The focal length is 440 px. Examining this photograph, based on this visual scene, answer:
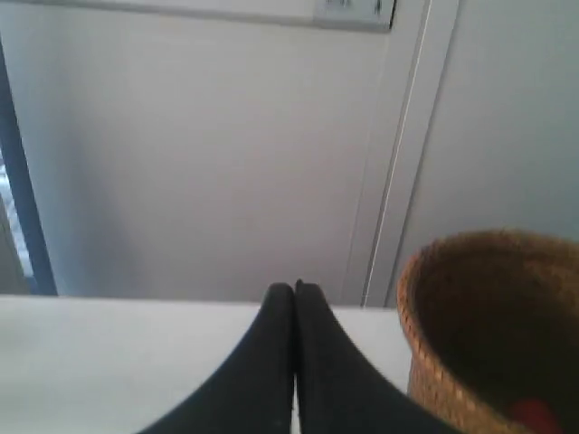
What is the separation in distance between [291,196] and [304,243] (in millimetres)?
145

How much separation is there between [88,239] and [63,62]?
416mm

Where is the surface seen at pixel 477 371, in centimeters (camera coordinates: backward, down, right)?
(-51.8, 20.1, 21.8)

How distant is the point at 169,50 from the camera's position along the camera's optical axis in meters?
0.85

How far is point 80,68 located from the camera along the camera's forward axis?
86.7 cm

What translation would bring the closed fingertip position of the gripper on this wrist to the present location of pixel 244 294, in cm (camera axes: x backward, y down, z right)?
(-106.9, 22.8, -11.7)

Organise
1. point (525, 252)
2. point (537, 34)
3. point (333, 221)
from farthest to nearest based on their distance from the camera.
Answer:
point (333, 221)
point (537, 34)
point (525, 252)

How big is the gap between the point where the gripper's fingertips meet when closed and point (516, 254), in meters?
0.40

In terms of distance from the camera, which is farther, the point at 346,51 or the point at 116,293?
the point at 116,293

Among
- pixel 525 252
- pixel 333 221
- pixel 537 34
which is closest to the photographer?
pixel 525 252

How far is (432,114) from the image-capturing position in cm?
92.0

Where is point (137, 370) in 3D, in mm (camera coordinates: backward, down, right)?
(-572, 221, -191)

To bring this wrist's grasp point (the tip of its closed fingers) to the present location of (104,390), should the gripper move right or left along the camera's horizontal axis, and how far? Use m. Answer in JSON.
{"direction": "left", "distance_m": 0.222}

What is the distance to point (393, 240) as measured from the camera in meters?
1.08

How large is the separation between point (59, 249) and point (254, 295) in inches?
19.47

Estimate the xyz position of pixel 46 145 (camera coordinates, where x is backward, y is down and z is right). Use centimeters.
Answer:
(-94.4, -10.9, -50.6)

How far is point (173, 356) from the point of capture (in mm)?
597

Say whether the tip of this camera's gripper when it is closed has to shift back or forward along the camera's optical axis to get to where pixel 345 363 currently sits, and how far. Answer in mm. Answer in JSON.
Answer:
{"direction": "back", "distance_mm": 41}

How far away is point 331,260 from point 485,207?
38.5 centimetres

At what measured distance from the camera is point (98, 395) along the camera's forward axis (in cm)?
53.3

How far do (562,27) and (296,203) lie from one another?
621 millimetres

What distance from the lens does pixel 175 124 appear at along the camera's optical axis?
92.0 cm

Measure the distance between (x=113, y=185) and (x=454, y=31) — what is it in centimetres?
77.0

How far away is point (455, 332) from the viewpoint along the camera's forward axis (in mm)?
490

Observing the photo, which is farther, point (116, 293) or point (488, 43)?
point (116, 293)

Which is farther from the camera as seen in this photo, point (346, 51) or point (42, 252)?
point (42, 252)

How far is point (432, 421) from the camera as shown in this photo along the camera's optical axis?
61mm
